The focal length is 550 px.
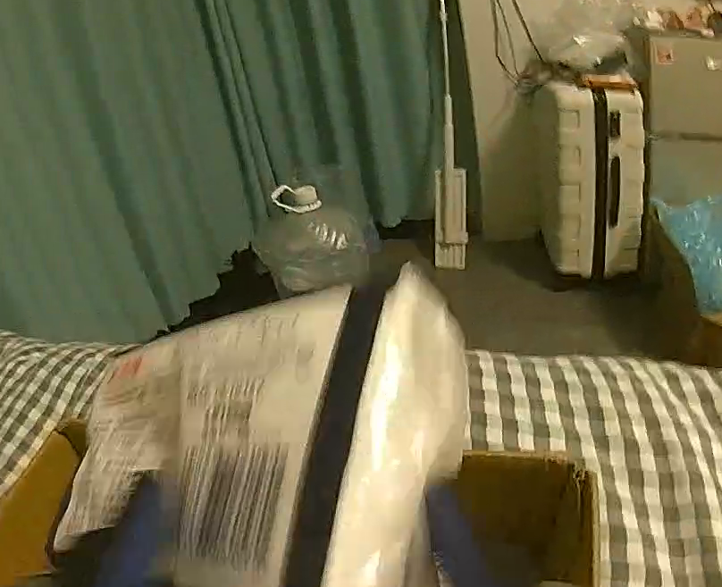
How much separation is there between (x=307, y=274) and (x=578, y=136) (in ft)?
2.743

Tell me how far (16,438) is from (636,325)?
60.48 inches

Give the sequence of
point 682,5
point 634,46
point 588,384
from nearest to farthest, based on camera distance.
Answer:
point 588,384, point 634,46, point 682,5

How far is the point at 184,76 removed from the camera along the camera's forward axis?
1.683 m

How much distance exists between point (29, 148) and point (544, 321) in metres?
1.437

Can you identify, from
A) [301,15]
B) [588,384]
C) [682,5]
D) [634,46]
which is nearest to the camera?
[588,384]

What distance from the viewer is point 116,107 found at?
1.367 m

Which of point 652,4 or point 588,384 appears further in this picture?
point 652,4

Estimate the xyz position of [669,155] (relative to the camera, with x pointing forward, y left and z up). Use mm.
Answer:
(1345, -874, 401)

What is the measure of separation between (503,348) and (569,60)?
2.735 ft

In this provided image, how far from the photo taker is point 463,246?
1.899 meters

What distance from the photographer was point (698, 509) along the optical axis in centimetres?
23.7

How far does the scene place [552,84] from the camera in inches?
55.39

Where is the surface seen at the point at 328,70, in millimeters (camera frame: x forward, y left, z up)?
(1870, 101, 806)

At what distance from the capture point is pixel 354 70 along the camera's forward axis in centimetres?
185.7

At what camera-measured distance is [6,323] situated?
3.333ft

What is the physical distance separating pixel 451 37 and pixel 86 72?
45.86 inches

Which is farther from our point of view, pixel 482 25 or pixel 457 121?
pixel 457 121

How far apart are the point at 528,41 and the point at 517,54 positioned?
62 mm

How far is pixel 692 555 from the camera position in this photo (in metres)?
0.217

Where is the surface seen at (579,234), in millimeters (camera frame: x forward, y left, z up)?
(1535, -646, 181)

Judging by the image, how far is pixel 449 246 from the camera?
1901 millimetres

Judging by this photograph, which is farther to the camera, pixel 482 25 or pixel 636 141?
pixel 482 25
